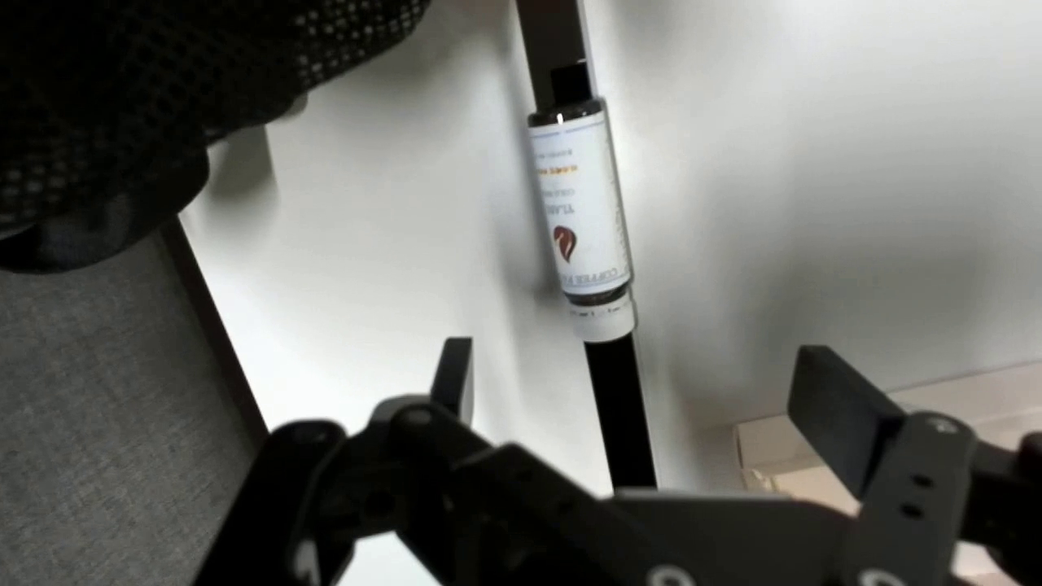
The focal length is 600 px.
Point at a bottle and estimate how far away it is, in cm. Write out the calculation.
Position in the image: (570, 133)
Opposite edges: (559, 67), (604, 342)
Size in the image = √((604 - 559)² + (342 - 67)²) = 279 px
Actual size ≈ 9.2 cm
Distance = focal length × actual size / size in the image = 600 × 9.2 / 279 = 19.8 cm
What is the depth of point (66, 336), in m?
0.23
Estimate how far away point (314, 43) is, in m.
0.11
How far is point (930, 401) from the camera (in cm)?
19.2
